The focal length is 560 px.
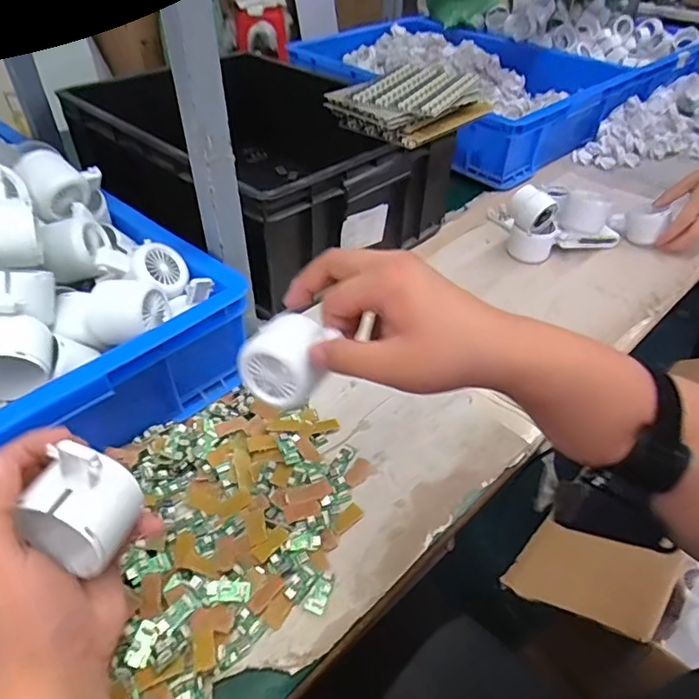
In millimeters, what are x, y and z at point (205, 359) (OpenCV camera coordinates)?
(-142, 10, 548)

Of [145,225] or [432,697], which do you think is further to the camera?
[145,225]

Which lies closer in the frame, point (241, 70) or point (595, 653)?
point (595, 653)

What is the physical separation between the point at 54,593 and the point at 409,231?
620 mm

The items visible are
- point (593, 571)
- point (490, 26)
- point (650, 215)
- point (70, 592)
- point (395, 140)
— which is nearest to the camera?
point (70, 592)

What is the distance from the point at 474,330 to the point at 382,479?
0.218 meters

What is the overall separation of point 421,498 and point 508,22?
1.175m

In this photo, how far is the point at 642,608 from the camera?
21.80 inches

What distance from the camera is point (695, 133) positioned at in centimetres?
111.9

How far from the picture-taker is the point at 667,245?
2.624ft

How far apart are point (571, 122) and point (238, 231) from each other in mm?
766

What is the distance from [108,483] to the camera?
313 mm

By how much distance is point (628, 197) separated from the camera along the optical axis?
0.944 meters

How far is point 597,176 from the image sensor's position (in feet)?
3.261

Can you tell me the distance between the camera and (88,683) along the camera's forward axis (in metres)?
0.293

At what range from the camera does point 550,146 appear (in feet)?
3.300

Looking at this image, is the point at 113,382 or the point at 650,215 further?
the point at 650,215

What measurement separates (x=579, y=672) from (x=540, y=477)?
7.14 inches

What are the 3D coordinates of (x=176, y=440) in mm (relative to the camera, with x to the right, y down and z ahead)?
(-158, 84, 507)

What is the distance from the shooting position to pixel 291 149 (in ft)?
3.315

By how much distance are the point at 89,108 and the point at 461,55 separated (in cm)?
78.3

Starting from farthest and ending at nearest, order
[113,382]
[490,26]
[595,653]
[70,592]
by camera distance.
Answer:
[490,26], [595,653], [113,382], [70,592]

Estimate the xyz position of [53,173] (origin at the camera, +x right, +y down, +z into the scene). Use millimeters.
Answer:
(-284, -169, 532)
